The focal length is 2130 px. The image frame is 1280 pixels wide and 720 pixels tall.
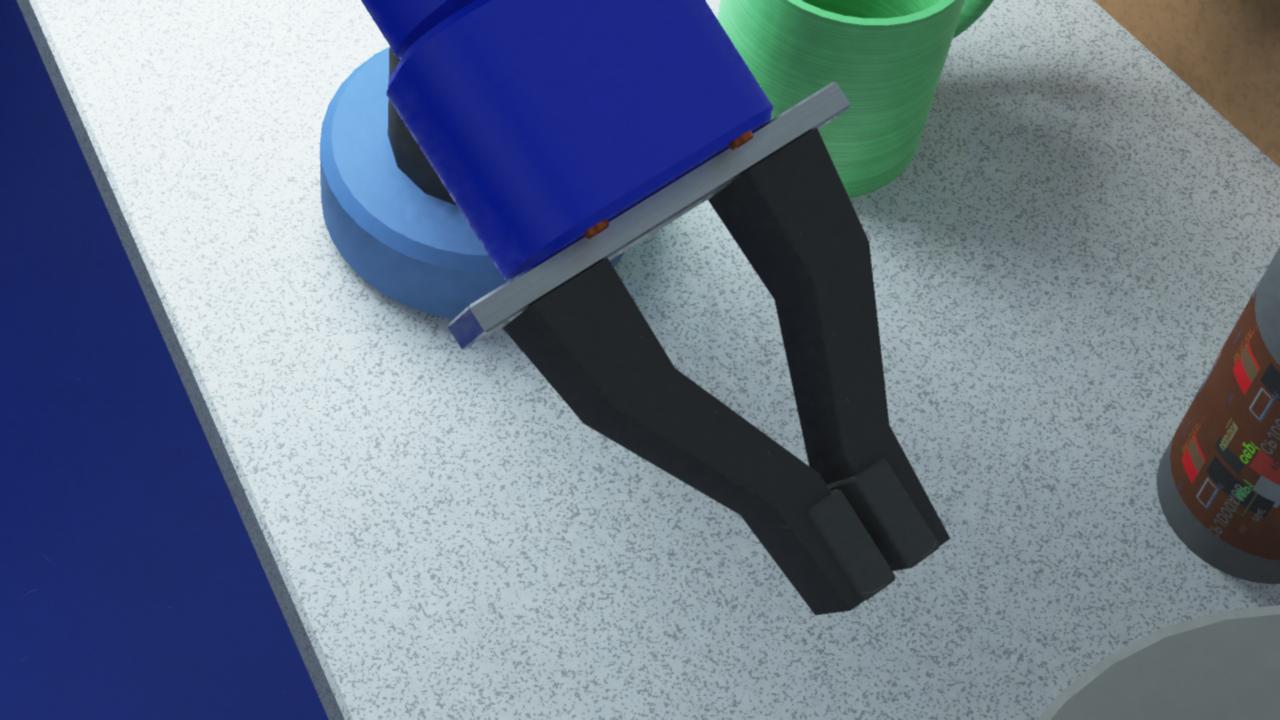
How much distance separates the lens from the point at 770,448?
40.0 cm

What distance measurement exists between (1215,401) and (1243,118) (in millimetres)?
187

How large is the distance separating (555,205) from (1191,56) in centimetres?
49.9

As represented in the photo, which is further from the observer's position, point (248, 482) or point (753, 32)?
point (753, 32)

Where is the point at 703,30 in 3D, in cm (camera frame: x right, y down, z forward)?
(1.2, -6.2, 39.8)

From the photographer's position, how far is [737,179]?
41.1 cm

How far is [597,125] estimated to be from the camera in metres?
0.388

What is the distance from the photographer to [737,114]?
15.61 inches

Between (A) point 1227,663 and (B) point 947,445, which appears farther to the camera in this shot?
(B) point 947,445

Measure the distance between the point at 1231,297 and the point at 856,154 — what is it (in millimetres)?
146

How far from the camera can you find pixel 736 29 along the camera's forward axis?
0.737m

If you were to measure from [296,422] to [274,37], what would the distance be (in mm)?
173

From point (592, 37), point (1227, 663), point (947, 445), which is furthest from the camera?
point (947, 445)

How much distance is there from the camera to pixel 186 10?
0.795m

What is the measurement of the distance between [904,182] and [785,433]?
125mm

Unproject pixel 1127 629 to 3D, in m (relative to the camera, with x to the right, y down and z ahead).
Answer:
(0.156, 0.086, 0.682)

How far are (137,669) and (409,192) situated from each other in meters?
0.895

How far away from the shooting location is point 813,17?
704 millimetres

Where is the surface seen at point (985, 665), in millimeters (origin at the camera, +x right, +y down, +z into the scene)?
(109, 96, 669)

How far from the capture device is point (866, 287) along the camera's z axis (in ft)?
1.345

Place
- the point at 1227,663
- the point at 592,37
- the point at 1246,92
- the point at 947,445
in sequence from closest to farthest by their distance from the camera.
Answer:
the point at 592,37
the point at 1227,663
the point at 947,445
the point at 1246,92

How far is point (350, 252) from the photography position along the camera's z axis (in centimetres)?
72.2
